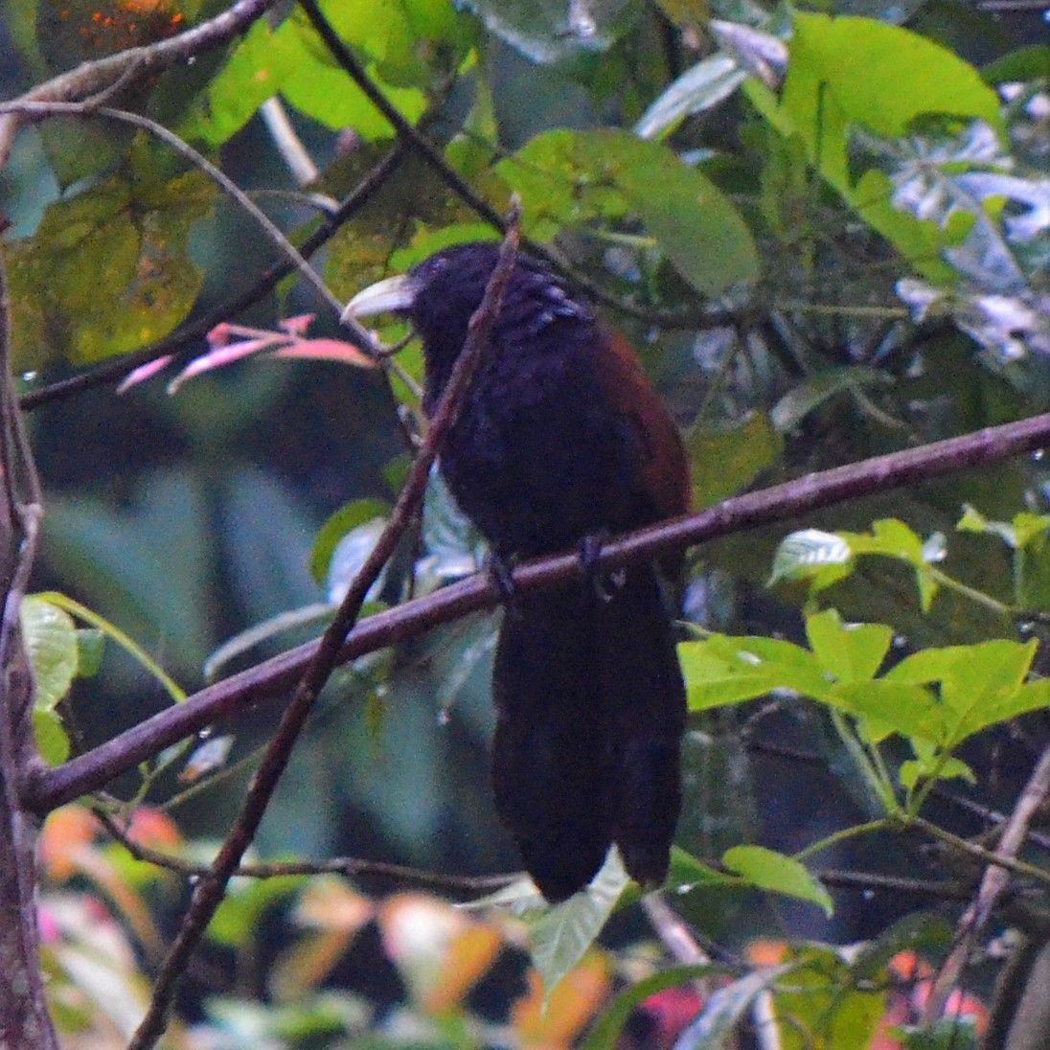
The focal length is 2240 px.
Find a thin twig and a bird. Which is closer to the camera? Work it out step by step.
Thin twig: pixel (313, 867), depth ≈ 115.0 cm
Bird: pixel (546, 499), depth ≈ 138.1 cm
Comparison: 115.0 < 138.1
Closer to the camera: thin twig
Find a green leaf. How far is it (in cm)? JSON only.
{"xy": [874, 109], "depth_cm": 123.7}
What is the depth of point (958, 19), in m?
1.472
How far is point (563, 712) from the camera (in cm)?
129.5
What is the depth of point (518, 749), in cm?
126.8
